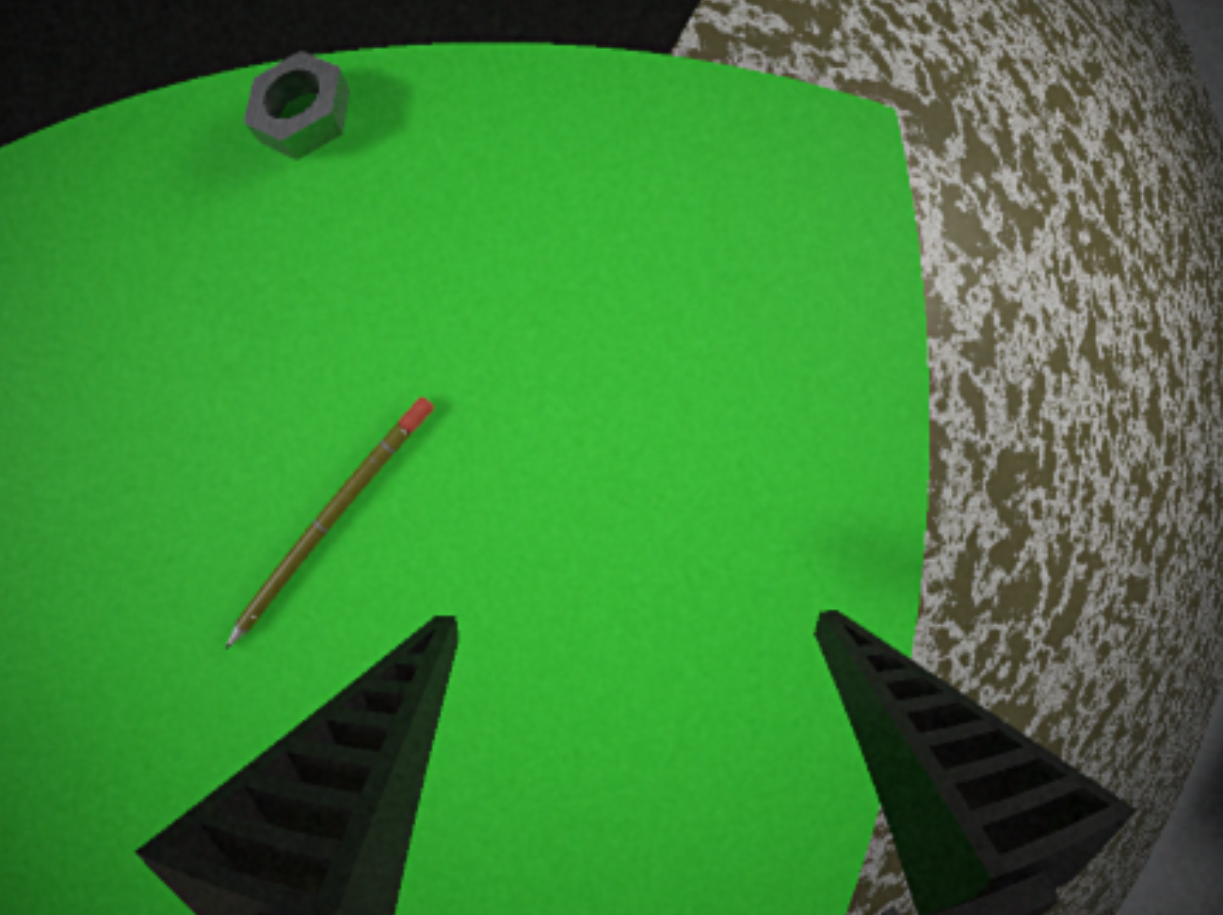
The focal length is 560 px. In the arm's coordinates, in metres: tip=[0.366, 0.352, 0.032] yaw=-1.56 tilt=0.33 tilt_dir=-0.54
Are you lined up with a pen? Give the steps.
Pen: pixel (331, 515)
Spot straight below the gripper: (567, 525)
Gap right in the image ≈ -0.092 m
Gap up in the image ≈ 0.007 m
Image right, in the arm's axes = (cos(yaw), sin(yaw)) = (cos(-1.56), sin(-1.56)) = (0.011, -1.000)
Image up, in the arm's axes = (-sin(yaw), cos(yaw)) = (1.000, 0.011)
Move = gap right · image right + gap up · image up = -0.092 · (0.011, -1.000) + 0.007 · (1.000, 0.011) = (0.006, 0.092) m
Goal = tip + move = (0.366, 0.352) + (0.006, 0.092) = (0.372, 0.444) m
Length of the move = √(0.006² + 0.092²) = 0.092 m
Lined up (within 0.02 m)? 0.092 ≥ 0.02, so no
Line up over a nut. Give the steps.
Nut: pixel (286, 91)
Spot straight below the gripper: (567, 525)
Gap right in the image ≈ -0.123 m
Gap up in the image ≈ 0.184 m
Image right, in the arm's axes = (cos(yaw), sin(yaw)) = (cos(-1.56), sin(-1.56)) = (0.011, -1.000)
Image up, in the arm's axes = (-sin(yaw), cos(yaw)) = (1.000, 0.011)
Move = gap right · image right + gap up · image up = -0.123 · (0.011, -1.000) + 0.184 · (1.000, 0.011) = (0.183, 0.125) m
Goal = tip + move = (0.366, 0.352) + (0.183, 0.125) = (0.549, 0.477) m
Length of the move = √(0.183² + 0.125²) = 0.222 m
Lined up before the move (within 0.02 m)? 0.222 ≥ 0.02, so no
